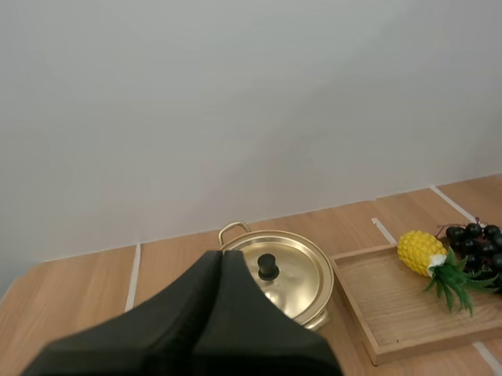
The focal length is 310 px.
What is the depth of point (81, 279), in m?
0.526
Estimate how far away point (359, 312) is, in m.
0.396
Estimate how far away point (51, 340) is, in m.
0.434
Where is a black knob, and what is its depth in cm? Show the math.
Pixel: (269, 270)
Opposite edges: (268, 254), (268, 280)
Size in the image = 280 - 254 = 26 px
True size ≈ 3.3 cm
Depth = focal length · true size / size in the image = 310 · 3.3 / 26 = 39.3 cm
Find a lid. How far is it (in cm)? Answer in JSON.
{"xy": [292, 270], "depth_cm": 40.3}
